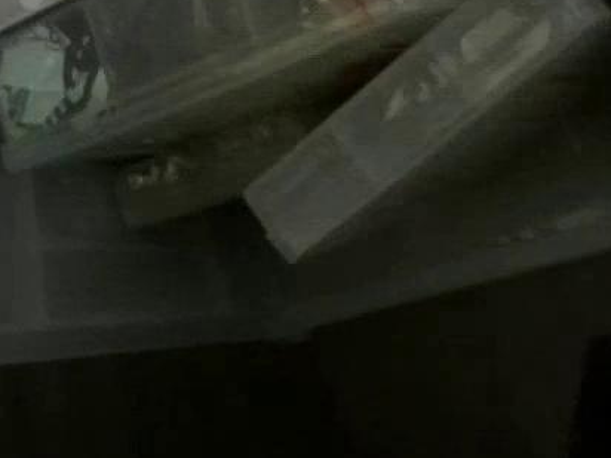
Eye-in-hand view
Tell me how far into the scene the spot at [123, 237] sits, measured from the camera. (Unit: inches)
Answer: 14.1 inches
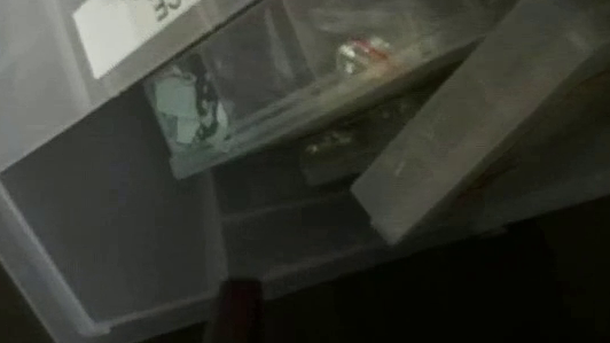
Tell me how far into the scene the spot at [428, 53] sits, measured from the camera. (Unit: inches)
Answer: 8.8 inches
